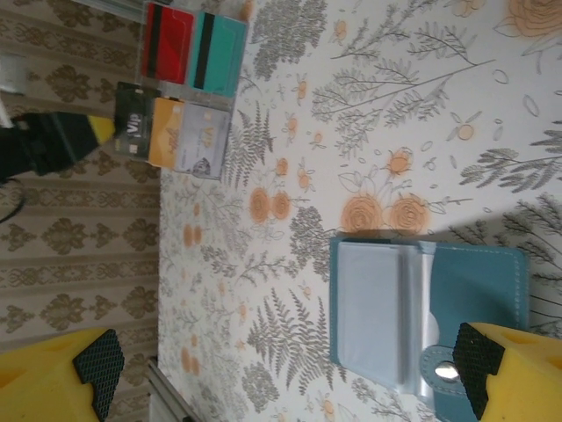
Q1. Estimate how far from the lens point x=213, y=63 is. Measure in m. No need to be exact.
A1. 0.41 m

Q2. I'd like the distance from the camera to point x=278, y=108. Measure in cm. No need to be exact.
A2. 36 cm

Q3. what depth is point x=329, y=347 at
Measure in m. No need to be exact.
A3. 0.28 m

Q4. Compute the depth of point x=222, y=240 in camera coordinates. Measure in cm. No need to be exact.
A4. 46 cm

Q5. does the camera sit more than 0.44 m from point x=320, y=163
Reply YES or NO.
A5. NO

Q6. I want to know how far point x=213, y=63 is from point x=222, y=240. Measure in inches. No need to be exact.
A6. 9 in

